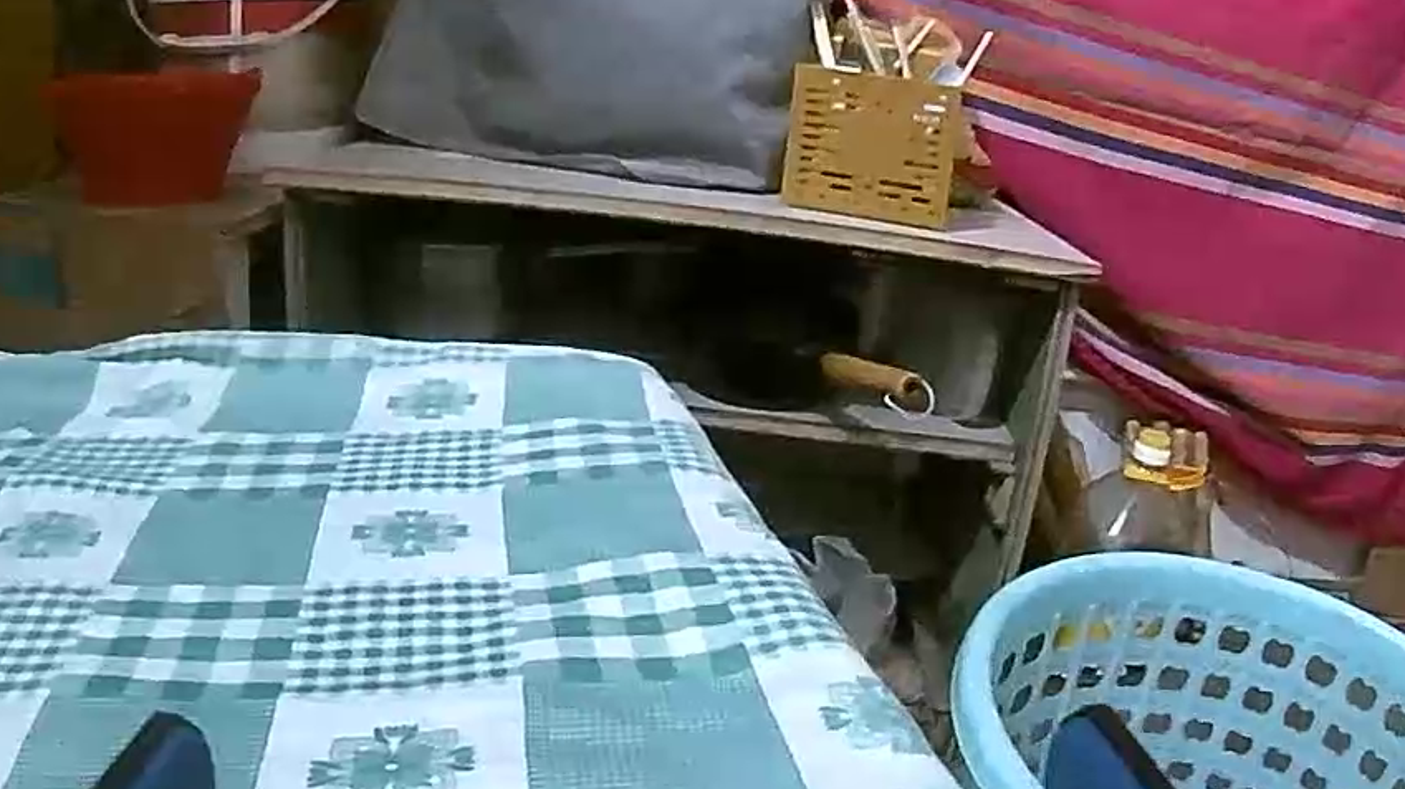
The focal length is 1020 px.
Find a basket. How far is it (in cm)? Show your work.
Location: (872, 148)
Endpoints: (788, 134), (957, 159)
Apparent size = sqrt((957 - 788)^2 + (159 - 134)^2) = 171 px
Actual size ≈ 15.4 cm
Distance from the camera = focal length * actual size / apparent size = 1020 * 15.4 / 171 = 91.9 cm
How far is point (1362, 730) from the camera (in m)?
0.349
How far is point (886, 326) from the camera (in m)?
1.048
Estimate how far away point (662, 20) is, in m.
0.907
